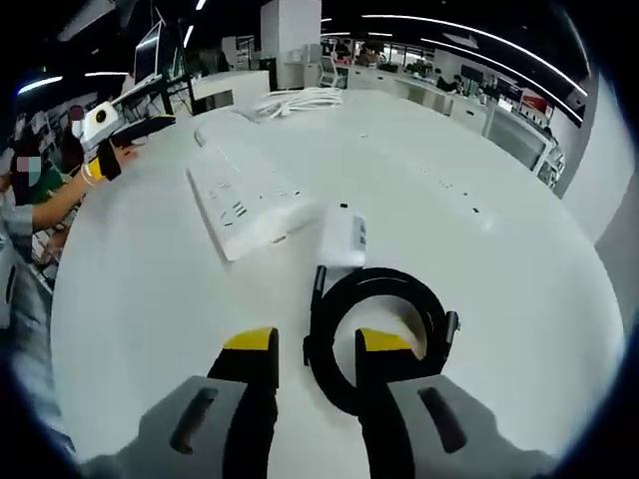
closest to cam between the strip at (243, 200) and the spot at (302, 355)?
The spot at (302, 355)

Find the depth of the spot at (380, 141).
0.337 m

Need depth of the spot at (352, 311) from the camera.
0.145 m

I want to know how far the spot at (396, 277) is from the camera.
0.131 m

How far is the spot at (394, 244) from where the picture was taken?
0.185 m

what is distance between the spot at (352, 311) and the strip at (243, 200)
0.127 m

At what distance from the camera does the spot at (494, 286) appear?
0.155 m

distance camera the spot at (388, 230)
0.198 m

